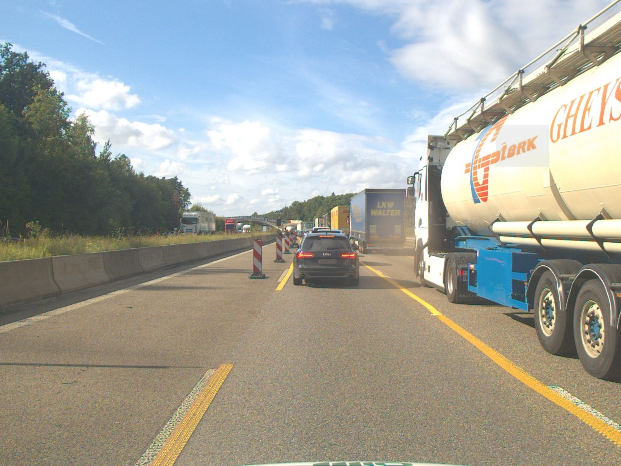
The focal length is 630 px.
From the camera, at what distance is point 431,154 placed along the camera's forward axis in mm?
16136

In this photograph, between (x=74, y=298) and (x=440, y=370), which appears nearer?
(x=440, y=370)

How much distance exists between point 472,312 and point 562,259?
3.05 m

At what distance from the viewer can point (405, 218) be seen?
128ft

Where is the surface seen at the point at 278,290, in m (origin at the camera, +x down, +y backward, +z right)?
(1.39, -15.88, -0.80)

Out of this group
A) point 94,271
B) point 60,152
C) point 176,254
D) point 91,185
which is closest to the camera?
point 94,271

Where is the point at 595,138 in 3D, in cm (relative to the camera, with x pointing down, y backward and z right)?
(-96, -661, 305)

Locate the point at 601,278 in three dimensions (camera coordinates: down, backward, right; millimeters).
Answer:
(492, -6985, 3281)

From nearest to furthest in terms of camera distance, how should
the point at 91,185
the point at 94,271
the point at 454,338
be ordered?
the point at 454,338 < the point at 94,271 < the point at 91,185

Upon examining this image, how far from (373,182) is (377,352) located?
104ft

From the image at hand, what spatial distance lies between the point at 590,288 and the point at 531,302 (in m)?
2.17

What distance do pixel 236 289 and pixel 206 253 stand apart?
18.2m

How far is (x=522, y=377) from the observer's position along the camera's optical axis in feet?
21.5

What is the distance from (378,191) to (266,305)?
89.1ft

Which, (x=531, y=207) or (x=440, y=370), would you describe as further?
(x=531, y=207)

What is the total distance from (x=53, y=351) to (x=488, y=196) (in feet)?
23.9

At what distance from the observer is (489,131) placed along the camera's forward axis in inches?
442

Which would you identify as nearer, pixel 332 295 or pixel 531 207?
pixel 531 207

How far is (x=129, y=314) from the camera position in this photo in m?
11.3

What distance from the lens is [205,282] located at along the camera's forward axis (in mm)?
18074

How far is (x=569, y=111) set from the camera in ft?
24.1

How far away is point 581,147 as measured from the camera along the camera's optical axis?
6.99 meters

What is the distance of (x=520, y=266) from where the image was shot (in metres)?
9.14
